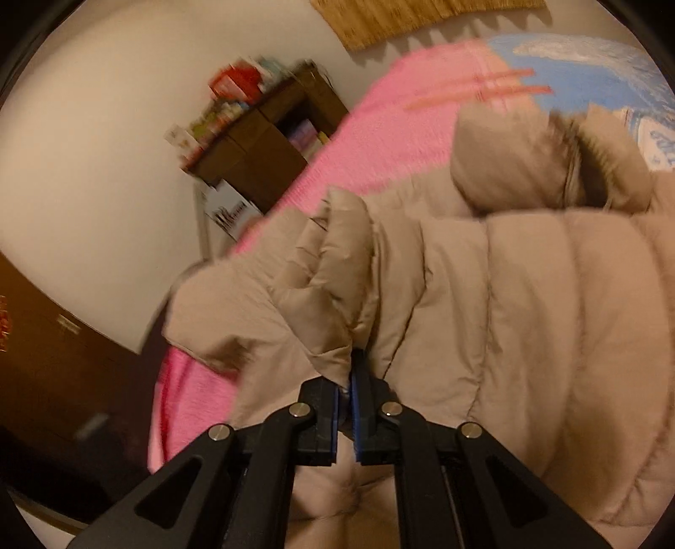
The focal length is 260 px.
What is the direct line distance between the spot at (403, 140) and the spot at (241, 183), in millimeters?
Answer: 1298 millimeters
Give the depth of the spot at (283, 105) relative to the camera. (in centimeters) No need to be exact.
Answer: 128 centimeters
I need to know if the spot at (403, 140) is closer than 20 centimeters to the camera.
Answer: no
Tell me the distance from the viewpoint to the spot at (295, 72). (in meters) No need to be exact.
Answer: 1.28 meters
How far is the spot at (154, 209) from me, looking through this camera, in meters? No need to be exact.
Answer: 1.22 meters
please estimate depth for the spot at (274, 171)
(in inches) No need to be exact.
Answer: 51 inches
